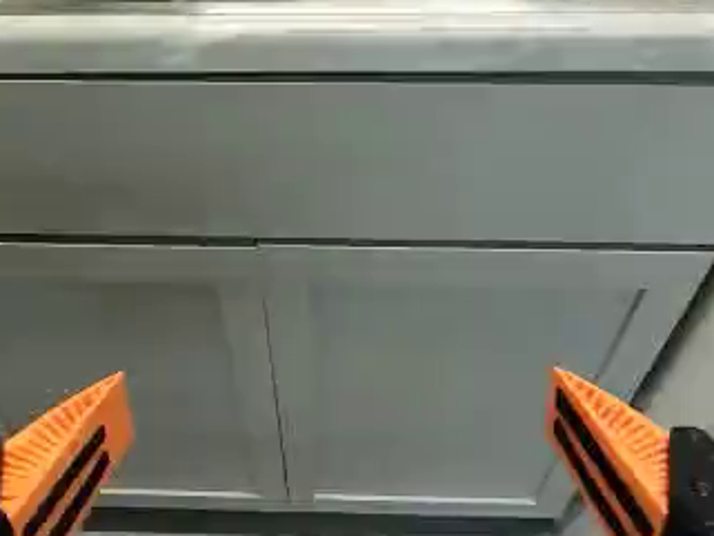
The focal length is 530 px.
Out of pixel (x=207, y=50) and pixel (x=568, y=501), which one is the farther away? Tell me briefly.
Farther: pixel (x=568, y=501)
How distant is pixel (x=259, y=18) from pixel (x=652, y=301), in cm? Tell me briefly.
About 47.9 cm apart.
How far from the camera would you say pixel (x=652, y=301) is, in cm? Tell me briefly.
Around 57.4 cm.
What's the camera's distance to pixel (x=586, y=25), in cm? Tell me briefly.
Roughly 39.8 cm from the viewpoint.
